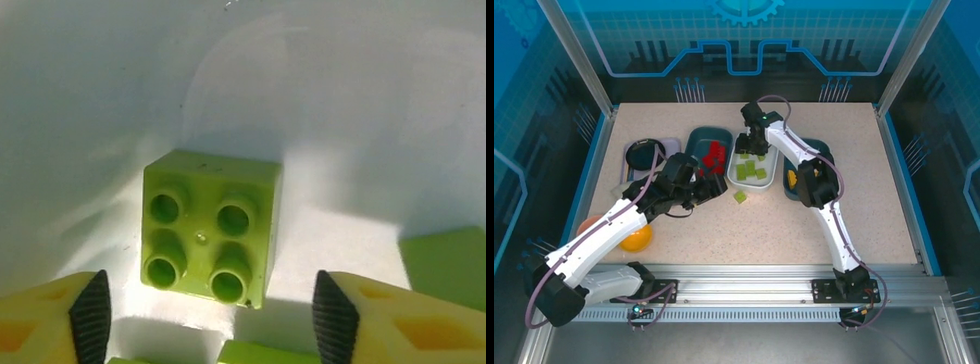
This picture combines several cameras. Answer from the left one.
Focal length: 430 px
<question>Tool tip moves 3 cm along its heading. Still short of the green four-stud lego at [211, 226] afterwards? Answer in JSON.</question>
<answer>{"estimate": false}</answer>
